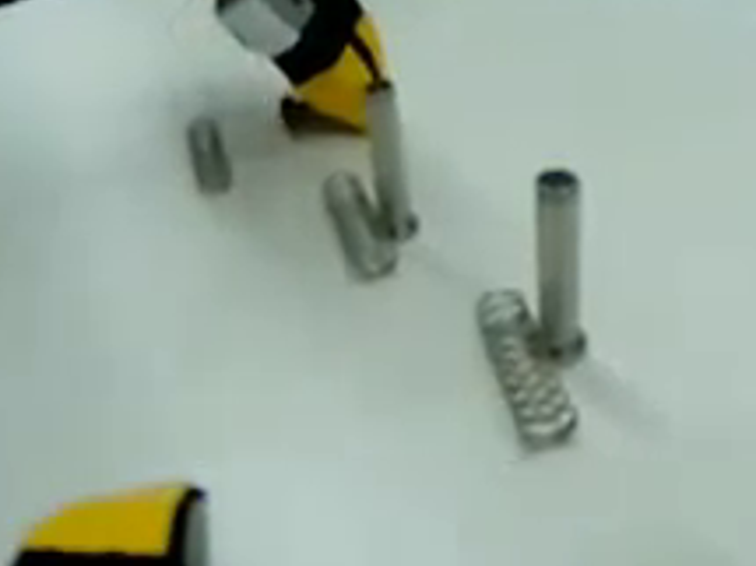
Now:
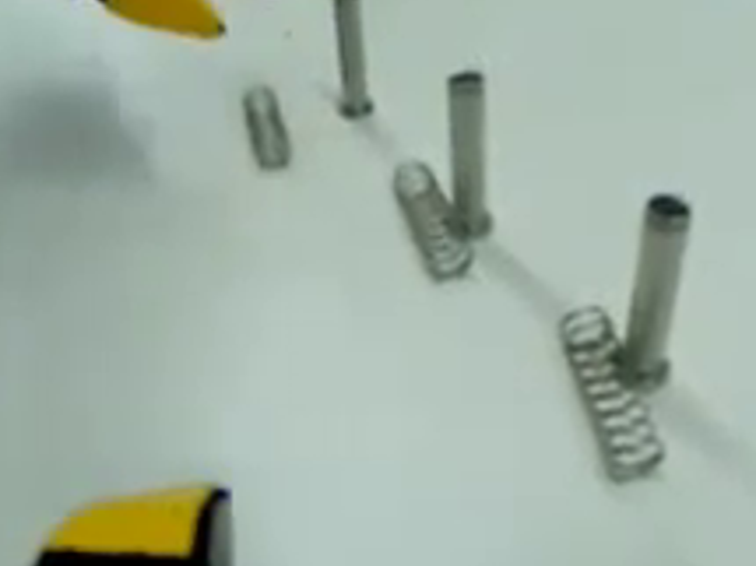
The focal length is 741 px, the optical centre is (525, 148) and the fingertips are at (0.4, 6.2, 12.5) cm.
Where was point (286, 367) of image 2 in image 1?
[229, 370]
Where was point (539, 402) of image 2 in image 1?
[463, 387]
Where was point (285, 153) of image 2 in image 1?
[226, 177]
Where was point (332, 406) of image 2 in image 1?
[271, 402]
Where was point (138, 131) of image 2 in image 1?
[91, 164]
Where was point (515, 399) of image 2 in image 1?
[443, 388]
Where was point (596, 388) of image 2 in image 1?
[508, 364]
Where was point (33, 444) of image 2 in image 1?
[4, 459]
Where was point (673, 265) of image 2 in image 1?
[571, 237]
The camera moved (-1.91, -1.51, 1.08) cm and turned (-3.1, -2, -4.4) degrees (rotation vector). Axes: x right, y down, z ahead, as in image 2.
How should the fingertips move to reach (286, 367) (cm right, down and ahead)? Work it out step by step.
Same point in image 1: (229, 370)
Lens distortion: significant, but it mostly cancels in the depth
With the camera's turn undone = (229, 370) rotated by (3.1, 2, 4.4) degrees = (248, 303)
Parallax in y = 303 - 367 = -64 px
Pixels from centre = 303 - 148 = 155 px
Depth = (focal length * move down - pixels from centre * move ahead) / parallax = (741 * (-1.51) - 155 * 1.08) / (-64) = (-1118.91 - 167.4) / (-64) = -1286.31 / (-64) = 20.1 cm
Right of the camera ≈ -7.0 cm
Down from the camera ≈ 6.4 cm
Offset = (right, down, depth) - fingertips = (-7.0, 6.4, 20.1) - (0.4, 6.2, 12.5) = (-7.4, 0.2, 7.6) cm
Is that point where the fingertips would close? no
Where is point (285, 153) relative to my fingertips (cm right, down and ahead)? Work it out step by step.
Same point in image 1: (226, 177)
Lens distortion: significant, but it mostly cancels in the depth
With the camera's turn undone = (226, 177) rotated by (3.1, 2, 4.4) degrees = (256, 115)
Parallax in y = 115 - 153 = -38 px
Pixels from centre = 115 - 148 = -33 px
Depth = (focal length * move down - pixels from centre * move ahead) / parallax = (741 * (-1.51) - (-33) * 1.08) / (-38) = (-1118.91 - (-35.64)) / (-38) = -1083.27 / (-38) = 28.5 cm
Right of the camera ≈ -9.6 cm
Down from the camera ≈ 0.2 cm
Offset = (right, down, depth) - fingertips = (-9.6, 0.2, 28.5) - (0.4, 6.2, 12.5) = (-10.0, -6.0, 16.0) cm
Is that point where the fingertips would close? no
